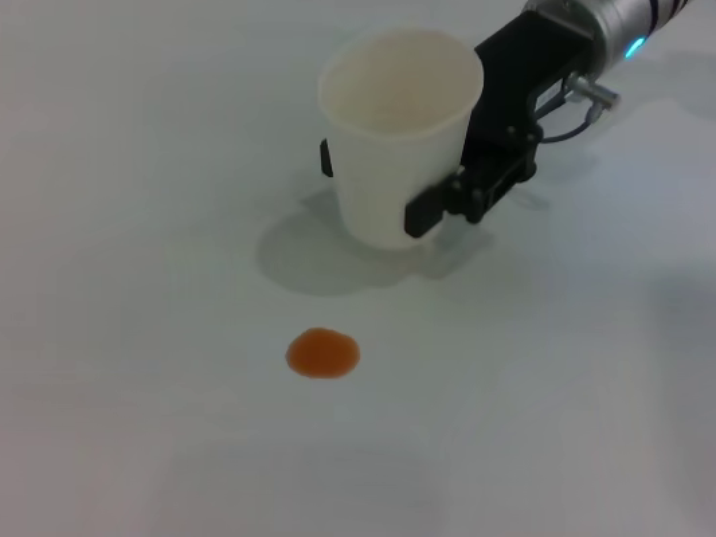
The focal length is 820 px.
Along the viewing direction, how far away is the cup wall at (390, 183)?
Answer: 35.2 cm
How far off is the spot at pixel (188, 282) from whoever took this picture?
Answer: 38.6 cm
At what distance from the camera does the spot at pixel (550, 219) appear?
Answer: 45.7 cm
How far is the cup wall at (390, 183) away from the spot at pixel (97, 74)?
Answer: 28.8 cm
